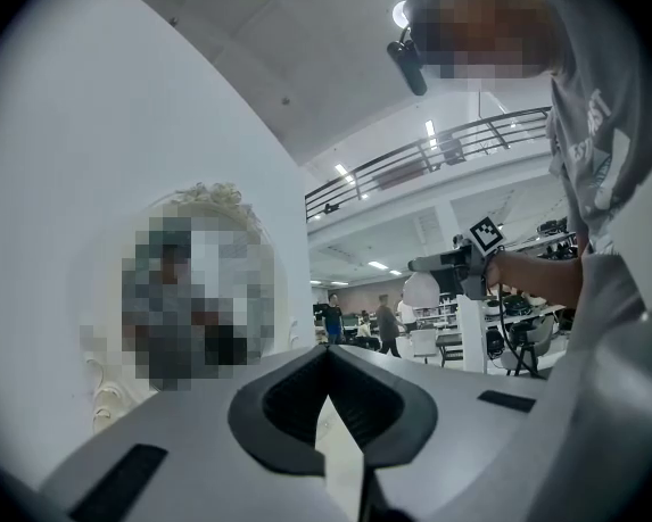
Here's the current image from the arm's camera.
hey which is further back, the surface at column 440, row 290 or the surface at column 436, row 142
the surface at column 436, row 142
Tell me how far into the scene the surface at column 339, row 232 sits, measured from the camera. (Unit: metres)
2.90 metres
Distance of the surface at column 453, row 290 from the lens? (Unit: metres)
0.32 metres
Estimate the distance from the camera to the surface at column 348, row 220. (Unit: metres)
2.80 metres
distance camera the surface at column 318, row 121
(Unit: metres)
3.44 metres
i need the depth for the surface at column 428, row 180
(Unit: metres)
2.05 metres
Measure the surface at column 436, row 142 to the surface at column 453, row 290, straight line. (Unit: metres)
3.35 metres
